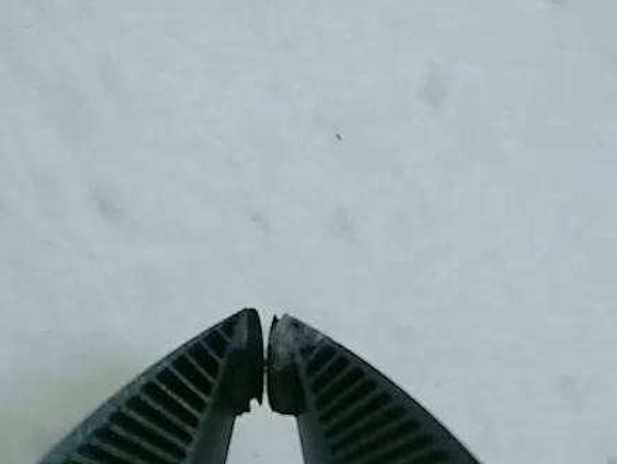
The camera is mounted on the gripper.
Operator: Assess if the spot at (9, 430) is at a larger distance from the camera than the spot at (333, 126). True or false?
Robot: False
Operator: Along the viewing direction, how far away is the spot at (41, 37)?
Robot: 19.0 centimetres
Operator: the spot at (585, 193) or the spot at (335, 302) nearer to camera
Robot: The spot at (335, 302)
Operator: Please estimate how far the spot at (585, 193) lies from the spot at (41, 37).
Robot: 17.8 centimetres
